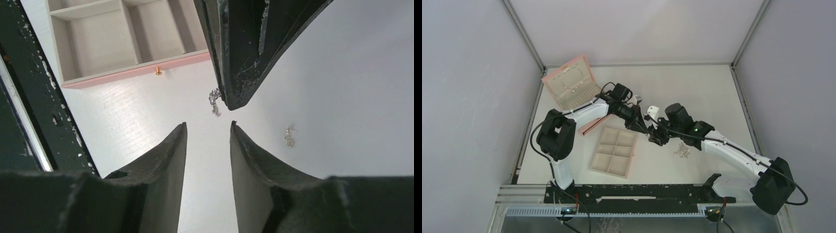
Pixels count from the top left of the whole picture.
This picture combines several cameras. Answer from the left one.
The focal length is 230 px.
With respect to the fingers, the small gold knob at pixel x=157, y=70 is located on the left.
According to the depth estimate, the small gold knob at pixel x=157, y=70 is 27 cm from the camera.
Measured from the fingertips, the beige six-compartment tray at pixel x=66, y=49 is 23 cm away.
